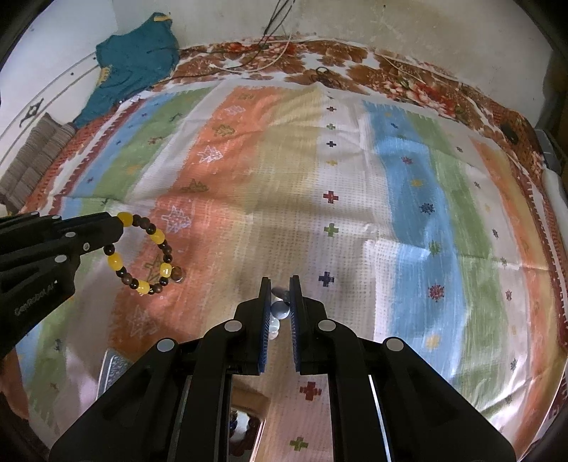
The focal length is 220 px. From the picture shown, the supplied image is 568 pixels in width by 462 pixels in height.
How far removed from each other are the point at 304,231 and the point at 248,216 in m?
0.068

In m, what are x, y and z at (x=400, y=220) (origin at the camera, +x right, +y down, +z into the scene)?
(0.153, -0.016, 0.256)

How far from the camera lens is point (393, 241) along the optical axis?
0.229 meters

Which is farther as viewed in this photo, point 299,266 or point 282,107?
point 282,107

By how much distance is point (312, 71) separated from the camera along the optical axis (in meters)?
0.506

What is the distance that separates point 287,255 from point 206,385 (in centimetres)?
19.0

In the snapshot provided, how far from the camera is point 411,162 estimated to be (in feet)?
1.045

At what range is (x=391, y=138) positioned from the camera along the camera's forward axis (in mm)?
350

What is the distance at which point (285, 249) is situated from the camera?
0.786 ft

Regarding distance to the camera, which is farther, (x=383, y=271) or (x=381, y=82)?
(x=381, y=82)

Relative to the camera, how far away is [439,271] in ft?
0.713

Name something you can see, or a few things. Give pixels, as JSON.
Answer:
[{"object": "yellow-and-dark bead bracelet", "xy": [143, 254]}]

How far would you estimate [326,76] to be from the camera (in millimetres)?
495

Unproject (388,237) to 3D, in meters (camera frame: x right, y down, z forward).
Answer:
(0.122, 0.005, 0.234)

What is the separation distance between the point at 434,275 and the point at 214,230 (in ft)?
0.904

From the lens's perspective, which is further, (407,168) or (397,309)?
(407,168)

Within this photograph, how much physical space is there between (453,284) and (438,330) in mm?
64

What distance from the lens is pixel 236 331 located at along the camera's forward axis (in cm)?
7.4
